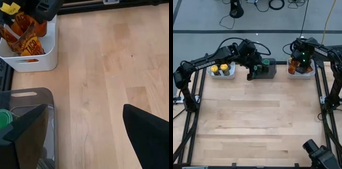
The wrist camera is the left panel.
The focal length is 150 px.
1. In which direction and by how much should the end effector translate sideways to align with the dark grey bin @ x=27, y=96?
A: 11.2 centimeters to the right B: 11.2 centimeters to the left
B: 11.2 centimeters to the left
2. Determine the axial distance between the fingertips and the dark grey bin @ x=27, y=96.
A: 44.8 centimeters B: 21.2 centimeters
B: 21.2 centimeters
